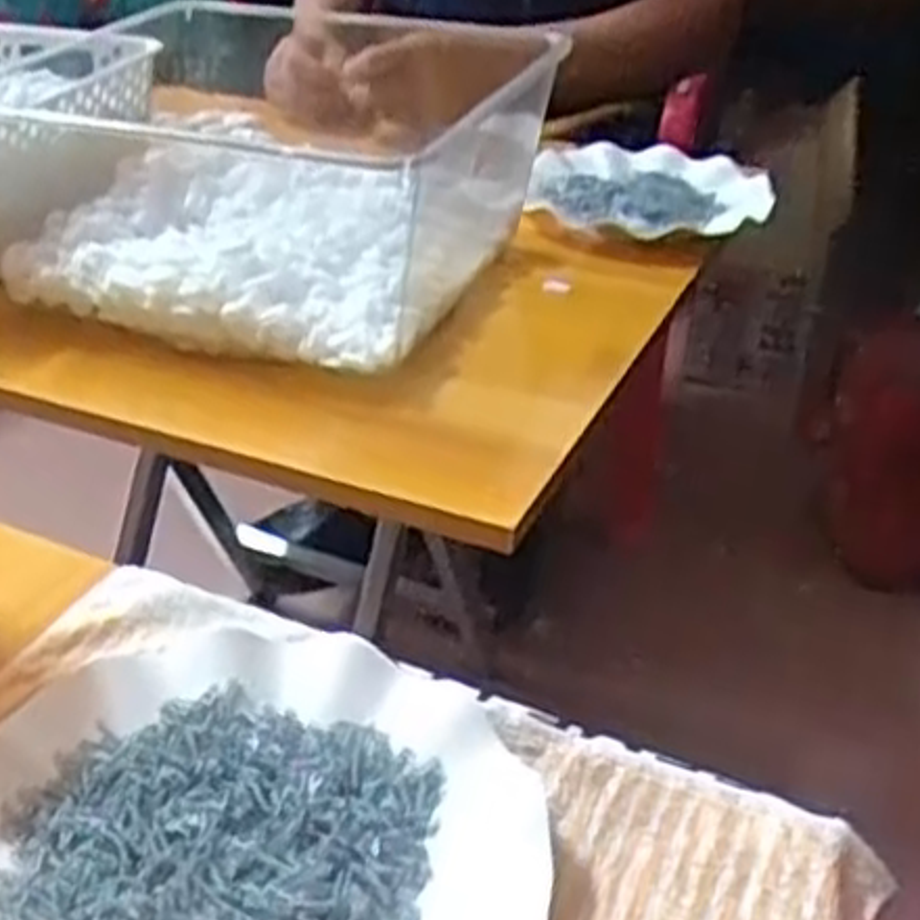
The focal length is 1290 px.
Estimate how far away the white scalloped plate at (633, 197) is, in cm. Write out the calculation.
Opposite edges: (527, 189), (775, 195)
Physical span ≈ 17.9 cm
Span in the image = √((775 - 527)² + (195 - 189)²) = 248 px
Depth = focal length · physical span / span in the image = 1290 · 17.9 / 248 = 93.1 cm
